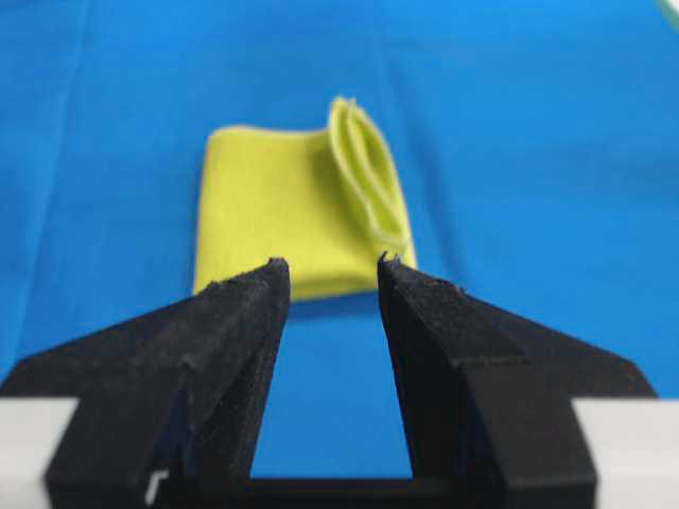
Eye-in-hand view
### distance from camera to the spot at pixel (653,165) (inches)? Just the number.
17.5

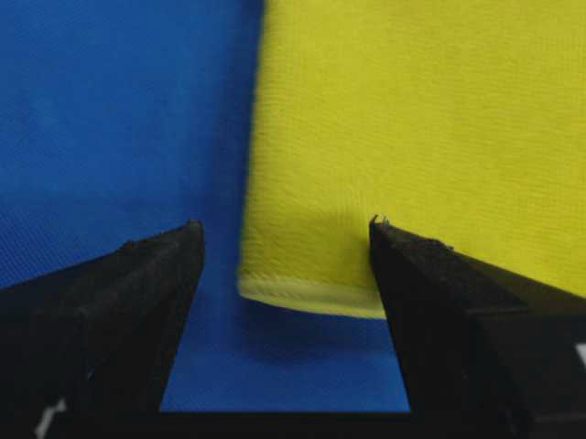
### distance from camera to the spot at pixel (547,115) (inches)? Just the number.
7.0

